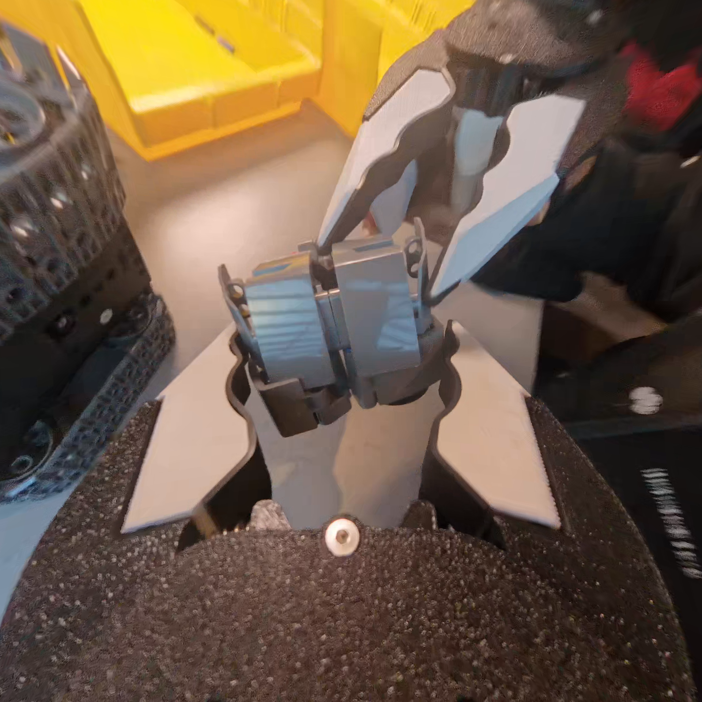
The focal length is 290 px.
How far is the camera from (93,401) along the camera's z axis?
0.480 feet

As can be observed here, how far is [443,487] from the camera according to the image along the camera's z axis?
72mm

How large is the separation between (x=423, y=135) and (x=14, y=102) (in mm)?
141

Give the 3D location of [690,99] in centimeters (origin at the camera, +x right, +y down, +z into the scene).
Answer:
(18.8, -13.9, 16.3)

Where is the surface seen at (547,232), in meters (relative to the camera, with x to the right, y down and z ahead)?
(0.190, -0.114, 0.284)

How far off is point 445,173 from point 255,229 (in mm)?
167

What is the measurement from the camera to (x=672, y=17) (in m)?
0.13

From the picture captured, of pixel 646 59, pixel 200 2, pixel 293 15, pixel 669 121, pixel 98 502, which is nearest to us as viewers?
pixel 98 502

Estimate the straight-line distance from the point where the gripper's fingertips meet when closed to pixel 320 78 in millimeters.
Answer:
315

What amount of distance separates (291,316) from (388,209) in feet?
0.30

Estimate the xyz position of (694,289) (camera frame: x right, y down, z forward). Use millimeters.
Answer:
(281, -51, 241)

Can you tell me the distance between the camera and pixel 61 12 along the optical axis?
0.589ft

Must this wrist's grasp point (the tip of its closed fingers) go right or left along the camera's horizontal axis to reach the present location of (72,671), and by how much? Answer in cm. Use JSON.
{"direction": "left", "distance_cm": 3.8}

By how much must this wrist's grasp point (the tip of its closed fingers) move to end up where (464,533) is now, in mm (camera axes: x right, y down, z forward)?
(27, 57, -83)

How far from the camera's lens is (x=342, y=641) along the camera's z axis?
1.61 inches

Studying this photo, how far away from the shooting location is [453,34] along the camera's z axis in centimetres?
13.7

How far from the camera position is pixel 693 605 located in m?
0.14

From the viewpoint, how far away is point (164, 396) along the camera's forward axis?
0.09m

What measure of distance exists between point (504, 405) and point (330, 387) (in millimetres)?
63

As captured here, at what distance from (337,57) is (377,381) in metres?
0.36

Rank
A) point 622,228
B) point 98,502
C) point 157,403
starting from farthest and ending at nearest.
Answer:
point 622,228, point 157,403, point 98,502

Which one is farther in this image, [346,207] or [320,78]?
[320,78]

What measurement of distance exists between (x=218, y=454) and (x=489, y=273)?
1.048 ft

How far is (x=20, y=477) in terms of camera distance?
0.13m

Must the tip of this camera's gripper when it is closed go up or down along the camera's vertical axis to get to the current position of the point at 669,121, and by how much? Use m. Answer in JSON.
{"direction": "up", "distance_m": 0.124}

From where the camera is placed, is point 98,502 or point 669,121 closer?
point 98,502

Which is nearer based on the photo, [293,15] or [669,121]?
[669,121]
